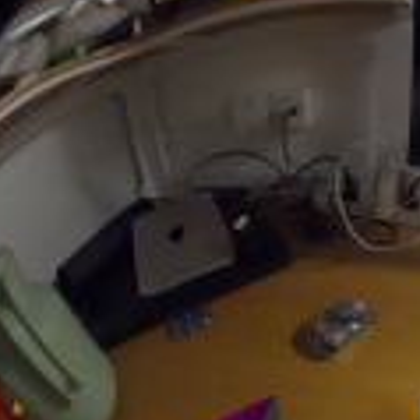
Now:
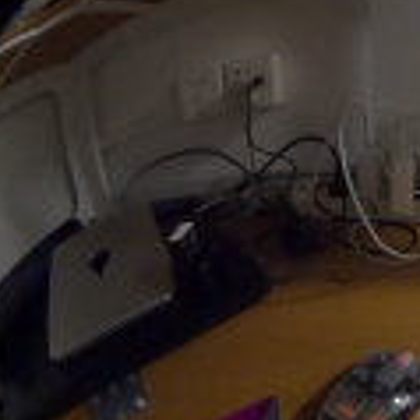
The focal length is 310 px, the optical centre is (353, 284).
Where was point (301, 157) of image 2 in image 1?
[322, 169]
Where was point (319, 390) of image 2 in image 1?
[312, 319]
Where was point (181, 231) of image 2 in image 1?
[241, 222]
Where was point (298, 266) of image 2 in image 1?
[312, 248]
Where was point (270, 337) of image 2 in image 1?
[289, 289]
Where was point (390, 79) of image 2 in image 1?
[391, 113]
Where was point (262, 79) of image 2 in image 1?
[297, 109]
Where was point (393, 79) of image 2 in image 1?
[394, 113]
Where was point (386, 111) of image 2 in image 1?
[387, 137]
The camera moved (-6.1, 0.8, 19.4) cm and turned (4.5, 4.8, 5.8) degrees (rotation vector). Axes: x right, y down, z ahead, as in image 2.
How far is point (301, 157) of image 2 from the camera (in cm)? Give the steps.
In image 1: (322, 169)
Lens distortion: too large to triangulate
Estimated depth ~ 48.1 cm
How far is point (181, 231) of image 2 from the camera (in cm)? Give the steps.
In image 1: (241, 222)
Lens distortion: too large to triangulate
Estimated depth ~ 25.4 cm
